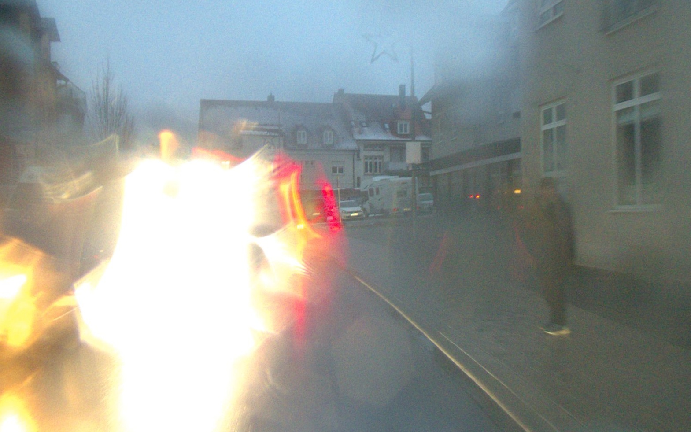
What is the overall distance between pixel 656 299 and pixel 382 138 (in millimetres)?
68954

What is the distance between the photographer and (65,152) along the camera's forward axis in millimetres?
45275

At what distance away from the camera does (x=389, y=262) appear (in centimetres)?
1818

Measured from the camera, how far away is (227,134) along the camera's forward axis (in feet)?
241

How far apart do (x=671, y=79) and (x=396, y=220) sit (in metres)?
33.4

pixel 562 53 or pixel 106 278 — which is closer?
pixel 106 278

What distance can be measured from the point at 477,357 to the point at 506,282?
242 inches

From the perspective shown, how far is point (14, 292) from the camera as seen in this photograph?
7.37 m

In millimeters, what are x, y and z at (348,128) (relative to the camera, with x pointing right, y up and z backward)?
(342, 9163, -77853)

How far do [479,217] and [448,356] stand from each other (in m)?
27.4

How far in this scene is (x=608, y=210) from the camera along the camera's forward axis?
14353 millimetres

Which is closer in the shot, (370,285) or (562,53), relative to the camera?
(370,285)

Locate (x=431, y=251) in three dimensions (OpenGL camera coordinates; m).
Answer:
(2.53, -1.00, -20.91)

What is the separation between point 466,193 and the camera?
35601mm

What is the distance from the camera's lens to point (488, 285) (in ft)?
42.2

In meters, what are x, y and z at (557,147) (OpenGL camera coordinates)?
(4.95, 1.52, -16.56)

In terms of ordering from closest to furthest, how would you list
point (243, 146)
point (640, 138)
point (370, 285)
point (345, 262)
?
point (370, 285), point (640, 138), point (345, 262), point (243, 146)

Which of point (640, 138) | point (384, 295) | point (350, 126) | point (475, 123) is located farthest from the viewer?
point (350, 126)

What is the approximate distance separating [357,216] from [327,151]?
2405 cm

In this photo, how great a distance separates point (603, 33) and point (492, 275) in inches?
204

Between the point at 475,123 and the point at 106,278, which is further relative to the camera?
the point at 475,123

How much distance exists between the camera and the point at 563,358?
7986mm

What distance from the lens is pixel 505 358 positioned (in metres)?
6.96
